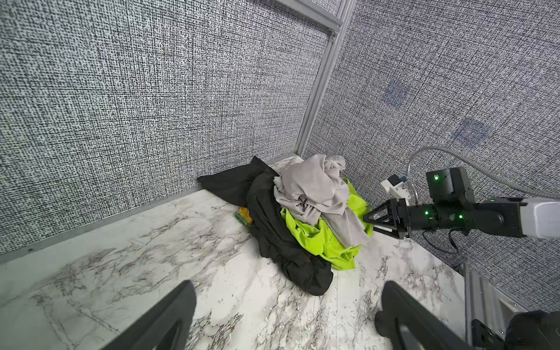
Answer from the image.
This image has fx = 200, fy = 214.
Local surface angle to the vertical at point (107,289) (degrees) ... 90°
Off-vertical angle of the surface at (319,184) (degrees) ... 43°
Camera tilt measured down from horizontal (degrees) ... 34°
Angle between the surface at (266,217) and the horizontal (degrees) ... 45°
